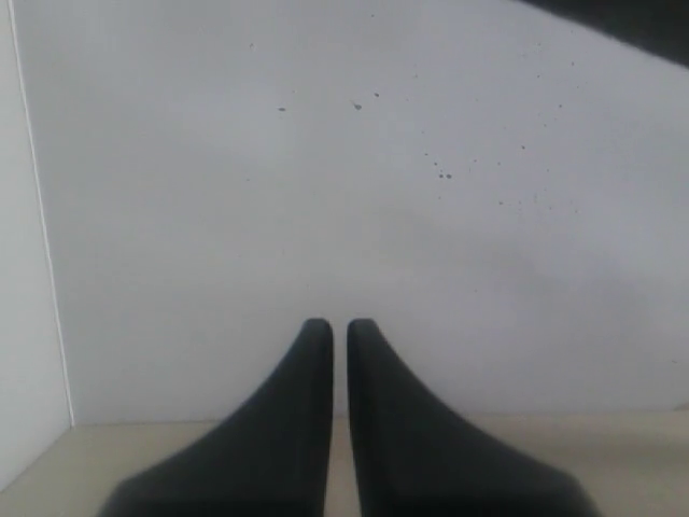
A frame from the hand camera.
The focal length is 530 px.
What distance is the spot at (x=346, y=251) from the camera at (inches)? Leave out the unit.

24.4

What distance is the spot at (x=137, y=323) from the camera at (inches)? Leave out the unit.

25.3

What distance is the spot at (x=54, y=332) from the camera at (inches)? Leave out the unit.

25.2

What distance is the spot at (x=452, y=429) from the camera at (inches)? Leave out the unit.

2.9

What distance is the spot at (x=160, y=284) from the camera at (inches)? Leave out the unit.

24.7

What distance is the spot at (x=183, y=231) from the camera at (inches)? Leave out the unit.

24.0

